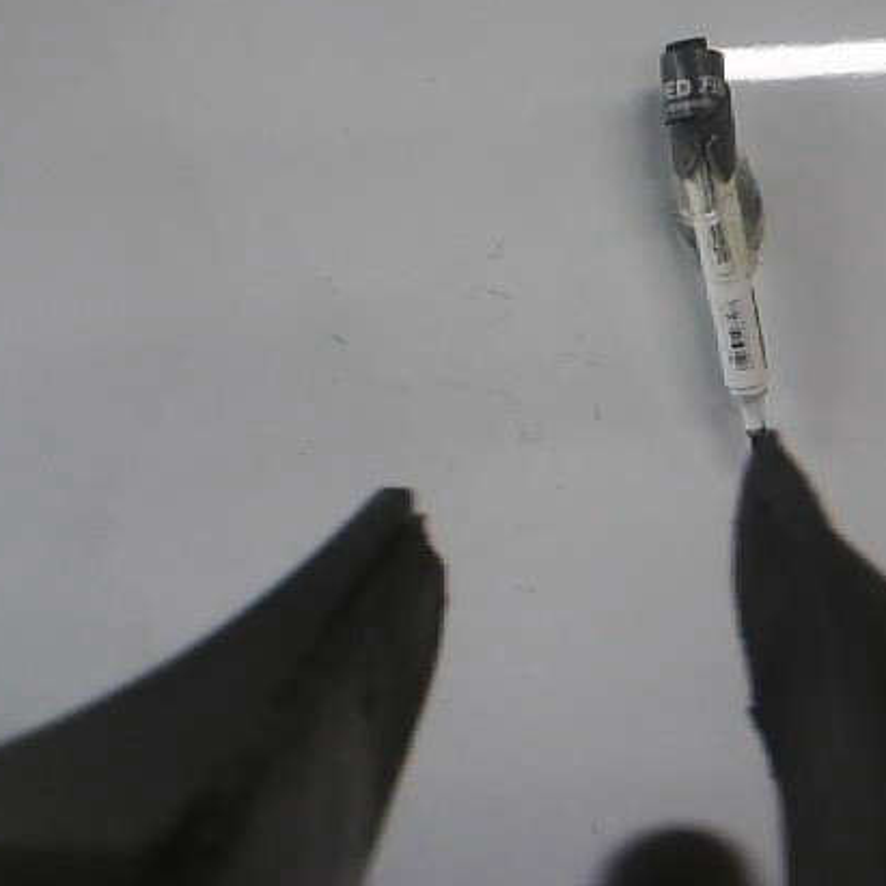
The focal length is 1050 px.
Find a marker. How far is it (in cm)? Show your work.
Location: (708, 164)
Endpoints: (693, 241), (758, 228)
Size in pixels = √((758 - 693)² + (241 - 228)²) = 66 px
Actual size ≈ 2.2 cm
Depth = focal length × actual size / size in pixels = 1050 × 2.2 / 66 = 35.0 cm
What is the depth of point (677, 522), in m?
0.376
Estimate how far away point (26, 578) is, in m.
0.378
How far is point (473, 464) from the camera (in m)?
0.371
